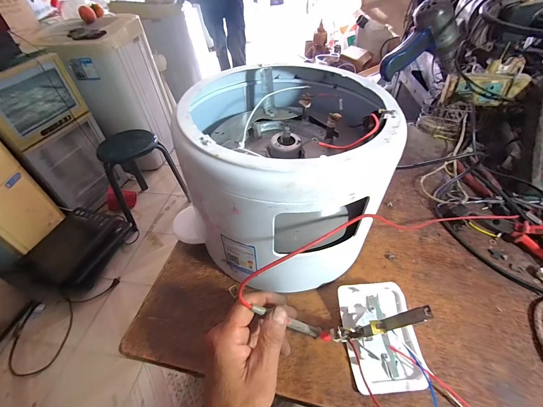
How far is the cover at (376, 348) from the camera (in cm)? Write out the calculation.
Edges: (372, 283), (394, 393)
Actual size ~ 13.0 cm
Size in the image = sqrt((394 - 372)**2 + (393 - 283)**2) = 112 px
Focal length ~ 270 px
Distance from the camera = focal length * actual size / size in the image = 270 * 13.0 / 112 = 31.3 cm
